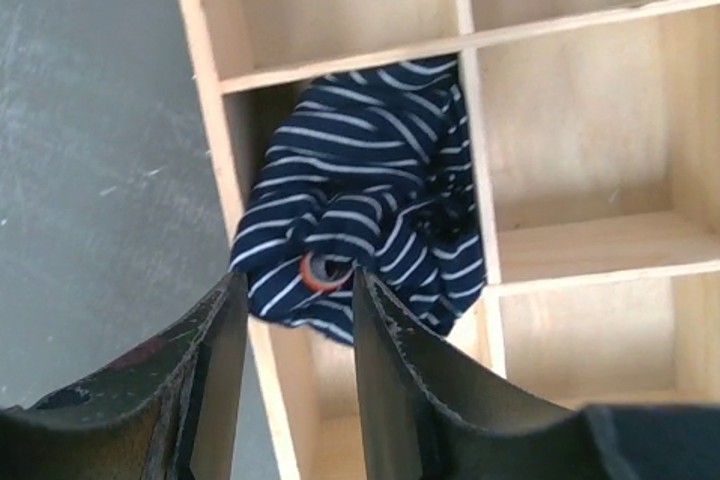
Operator: Does the striped cloth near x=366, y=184 lie on the left-hand or right-hand side of the gripper? Tell me briefly.
Robot: My answer: right.
Operator: How far is the striped cloth in front of your fingers, counting only the gripper's forward direction? Tell me briefly.
Robot: 37 millimeters.
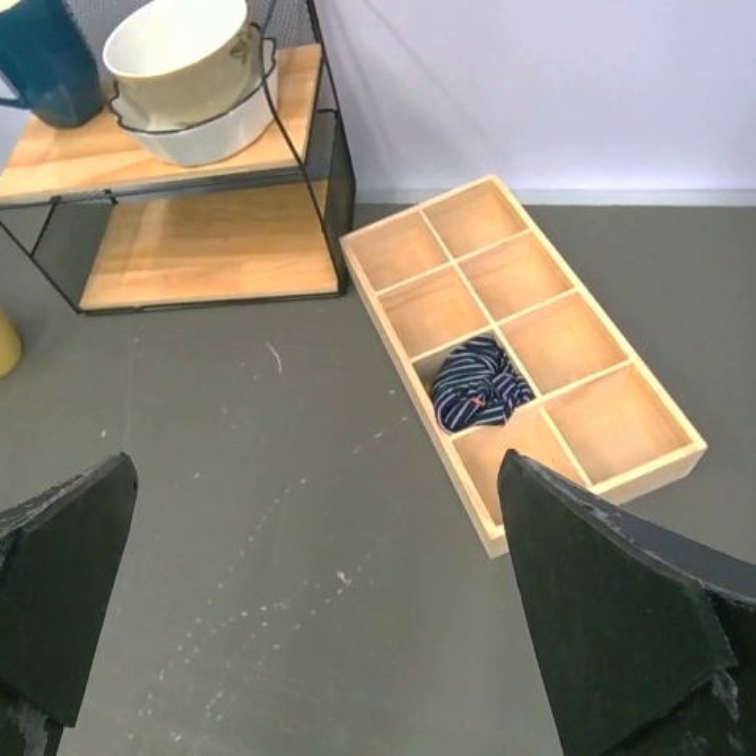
Operator: Does the striped cloth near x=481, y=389 lie on the left-hand or right-hand side of the gripper? Tell me briefly.
Robot: My answer: right.
Operator: How far is the compartmented pale wooden tray near x=455, y=268 in front of your fingers, counting only the gripper's forward direction? Tell me briefly.
Robot: 343 millimeters.
